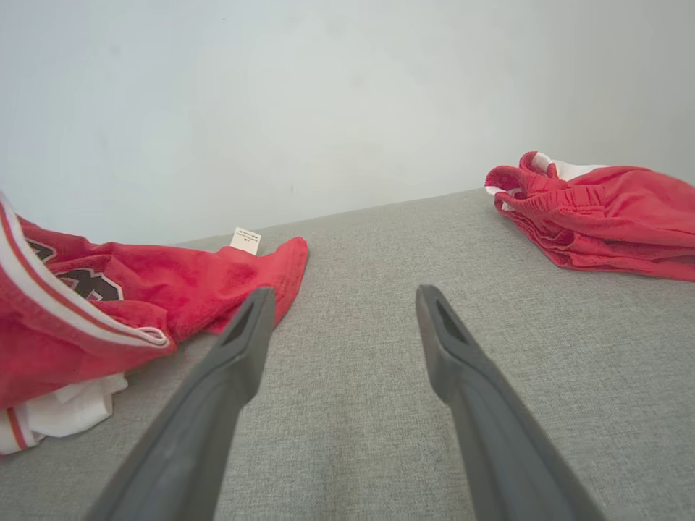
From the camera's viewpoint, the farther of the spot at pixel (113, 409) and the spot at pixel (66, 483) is the spot at pixel (113, 409).
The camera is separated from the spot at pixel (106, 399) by 22 cm.
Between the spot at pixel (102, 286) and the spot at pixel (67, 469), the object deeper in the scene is the spot at pixel (102, 286).
